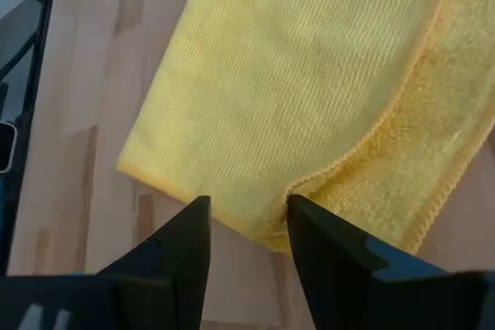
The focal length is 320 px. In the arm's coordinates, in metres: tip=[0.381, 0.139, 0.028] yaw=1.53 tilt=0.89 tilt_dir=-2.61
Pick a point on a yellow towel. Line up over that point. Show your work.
Yellow towel: at (336, 78)
Where the gripper would land: (284, 219)
Gap right in the picture ≈ 0.028 m
Gap up in the picture ≈ 0.055 m
Picture right, in the arm's axes = (cos(yaw), sin(yaw)) = (cos(1.53), sin(1.53)) = (0.041, 0.999)
Picture up, in the arm's axes = (-sin(yaw), cos(yaw)) = (-0.999, 0.041)
Move = gap right * picture right + gap up * picture up = 0.028 * (0.041, 0.999) + 0.055 * (-0.999, 0.041) = (-0.054, 0.030) m
Goal = tip + move = (0.381, 0.139) + (-0.054, 0.030) = (0.327, 0.169) m
Length of the move = sqrt((-0.054)^2 + 0.030^2) = 0.062 m
Lined up to begin with (within 0.02 m)? 0.062 >= 0.02, so no
